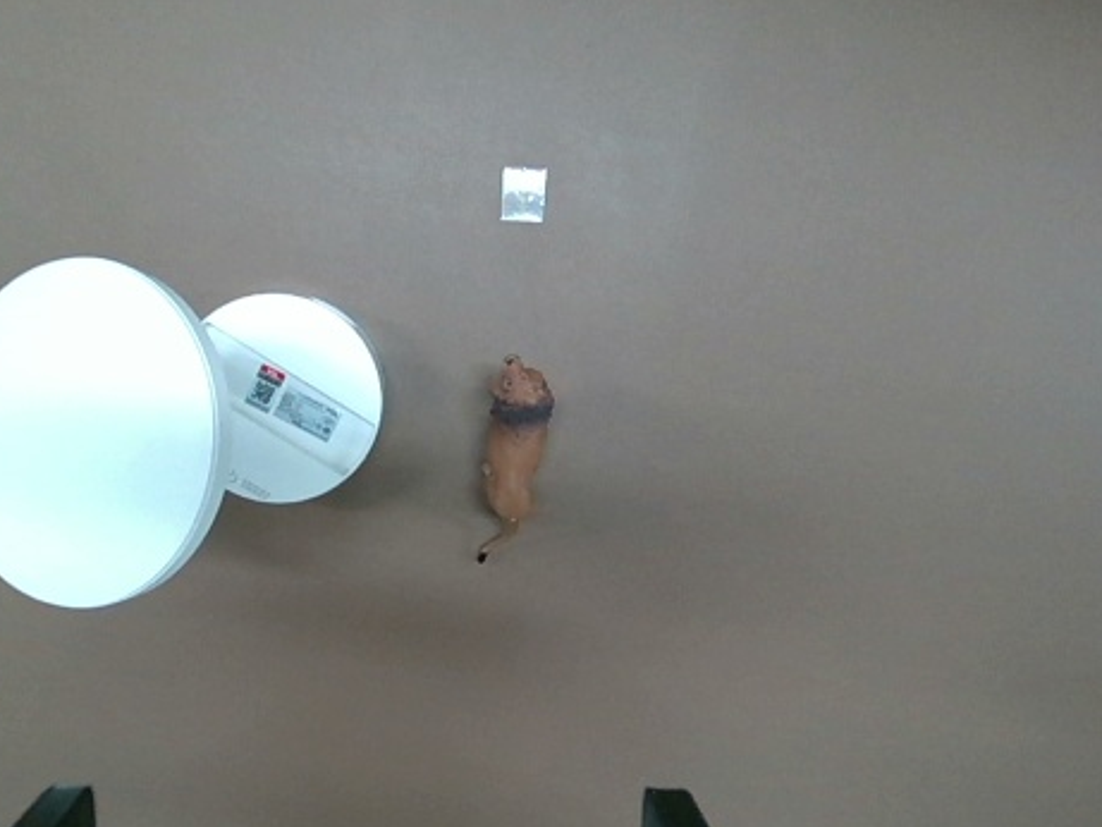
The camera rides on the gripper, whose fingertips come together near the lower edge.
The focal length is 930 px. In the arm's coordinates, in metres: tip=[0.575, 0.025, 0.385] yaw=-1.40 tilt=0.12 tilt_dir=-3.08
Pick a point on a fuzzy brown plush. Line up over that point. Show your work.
Fuzzy brown plush: at (522, 395)
Spot straight below the gripper: (421, 430)
Error right in the picture ≈ 0.054 m
Error up in the picture ≈ 0.028 m
Picture right, in the arm's axes = (cos(yaw), sin(yaw)) = (cos(-1.40), sin(-1.40)) = (0.170, -0.985)
Picture up, in the arm's axes = (-sin(yaw), cos(yaw)) = (0.985, 0.170)
Move = error right * picture right + error up * picture up = 0.054 * (0.170, -0.985) + 0.028 * (0.985, 0.170) = (0.037, -0.048) m
Target = tip + move = (0.575, 0.025) + (0.037, -0.048) = (0.612, -0.023) m
Distance to move = sqrt(0.037^2 + (-0.048)^2) = 0.061 m
Lined up before the move (within 0.02 m)? 0.061 >= 0.02, so no
